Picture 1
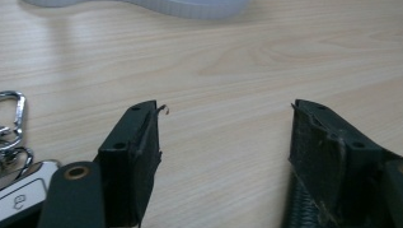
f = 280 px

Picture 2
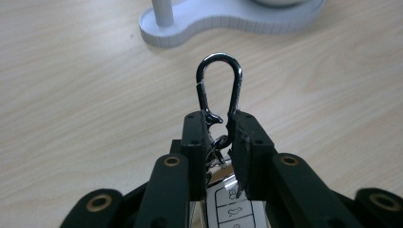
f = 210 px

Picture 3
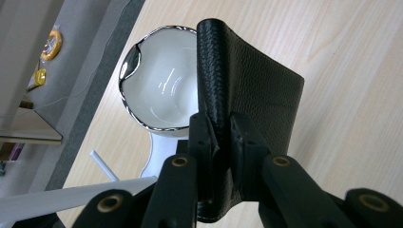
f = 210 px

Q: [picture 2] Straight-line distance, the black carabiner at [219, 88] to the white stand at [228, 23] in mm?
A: 91
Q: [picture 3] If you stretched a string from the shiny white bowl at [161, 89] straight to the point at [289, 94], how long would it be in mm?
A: 182
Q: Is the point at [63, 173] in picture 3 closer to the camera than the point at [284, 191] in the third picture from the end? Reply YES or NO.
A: NO.
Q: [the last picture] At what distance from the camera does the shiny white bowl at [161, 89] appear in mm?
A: 299
